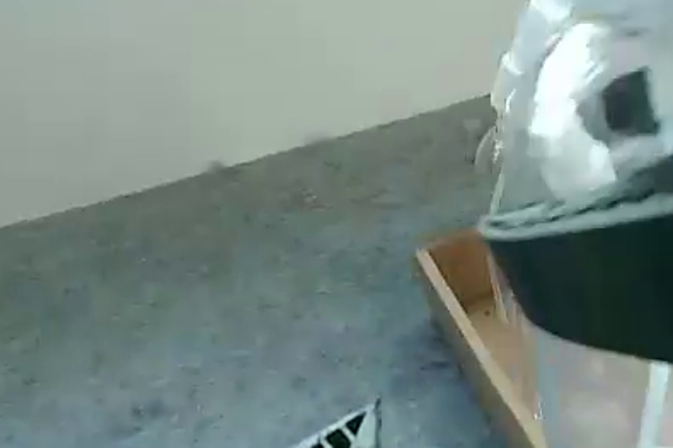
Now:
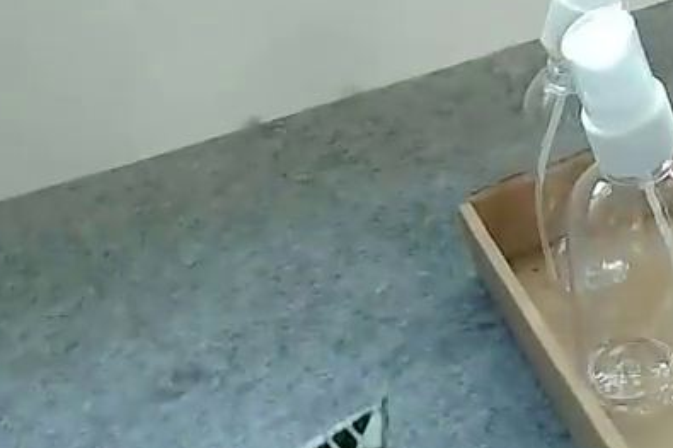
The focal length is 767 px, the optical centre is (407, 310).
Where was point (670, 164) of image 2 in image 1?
moved
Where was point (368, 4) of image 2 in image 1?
[331, 58]
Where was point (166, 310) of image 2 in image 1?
[126, 348]
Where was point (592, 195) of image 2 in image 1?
moved
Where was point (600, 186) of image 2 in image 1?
moved
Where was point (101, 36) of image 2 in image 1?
[69, 80]
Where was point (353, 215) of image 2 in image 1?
[313, 258]
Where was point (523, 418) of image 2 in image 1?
out of view
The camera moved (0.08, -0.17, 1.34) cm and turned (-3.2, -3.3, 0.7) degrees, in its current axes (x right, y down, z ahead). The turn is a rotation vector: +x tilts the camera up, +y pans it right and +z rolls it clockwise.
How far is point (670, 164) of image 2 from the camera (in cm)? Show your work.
In image 1: it moved, so can't triangulate
Depth ≈ 20.7 cm
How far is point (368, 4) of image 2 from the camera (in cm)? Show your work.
In image 1: (331, 58)
Lens distortion: small
With the camera's turn undone = (331, 58) rotated by (3.2, 3.3, -0.7) degrees = (371, 11)
Shift in y = 11 - 4 = 7 px, too small to triangulate
Depth ≈ 44.2 cm
